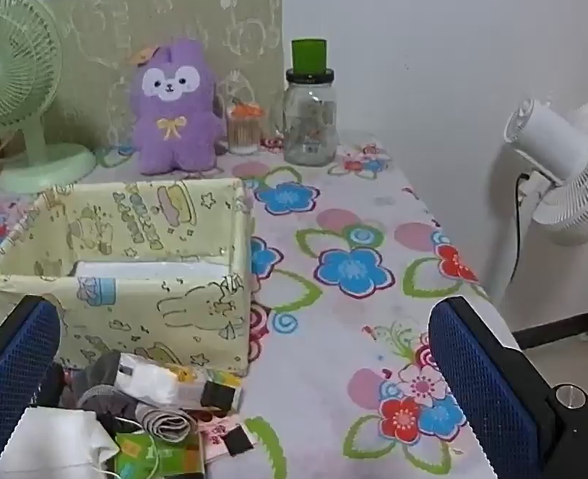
> How far from the point at column 251, row 5 is the point at column 80, row 363 in cm? Tell me briefly.
Looks like 60.4 cm.
> From this vantage point, how far off is the point at column 281, row 419 in cm? Tell me briefly.
Roughly 30.1 cm from the viewpoint.
> How far from the camera would you say the point at column 80, row 363 is in cm? Answer in a sentence.
That's 31.3 cm.
> Farther one, the point at column 563, row 323 or the point at column 105, row 312? Answer in a sentence.
The point at column 563, row 323 lies farther out.
> how much behind the point at column 251, row 5 is the point at column 448, row 155
(in cm) Answer in a sentence.
That's about 18.9 cm.
> Need depth of the point at column 427, row 24 from the camera. (in cm) Tell me briefly.
Roughly 70.6 cm.
